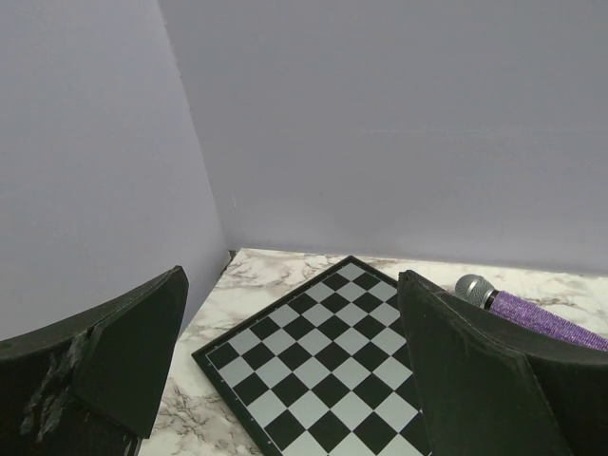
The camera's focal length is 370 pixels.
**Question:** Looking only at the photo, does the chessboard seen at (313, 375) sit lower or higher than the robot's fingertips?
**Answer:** The chessboard seen at (313, 375) is lower in the photo.

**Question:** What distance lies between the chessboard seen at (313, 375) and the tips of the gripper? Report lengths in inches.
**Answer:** From the end effector fingertips to the chessboard seen at (313, 375) it is 14 in.

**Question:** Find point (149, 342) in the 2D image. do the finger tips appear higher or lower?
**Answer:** In the 2D image, the finger tips appear higher than point (149, 342).

